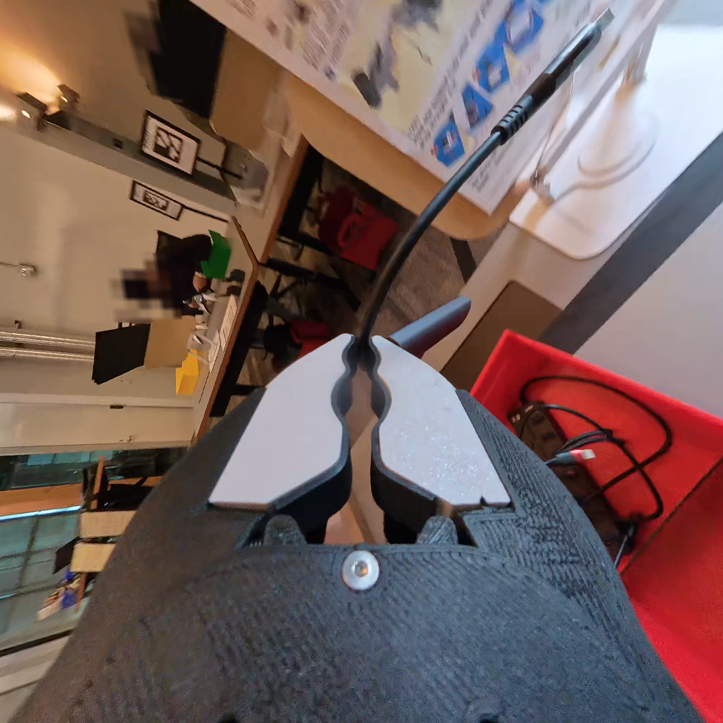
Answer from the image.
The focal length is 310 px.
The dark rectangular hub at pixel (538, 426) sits 38 centimeters from the camera.
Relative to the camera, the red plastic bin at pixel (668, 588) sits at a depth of 29 centimeters.
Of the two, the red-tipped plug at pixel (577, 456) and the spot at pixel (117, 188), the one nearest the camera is the red-tipped plug at pixel (577, 456).
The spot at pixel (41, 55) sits 385 centimeters from the camera.
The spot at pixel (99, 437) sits 457 centimeters from the camera.
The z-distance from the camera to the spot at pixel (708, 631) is 27 centimeters.
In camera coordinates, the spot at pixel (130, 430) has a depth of 473 centimeters.
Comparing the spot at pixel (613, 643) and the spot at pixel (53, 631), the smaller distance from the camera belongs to the spot at pixel (613, 643).
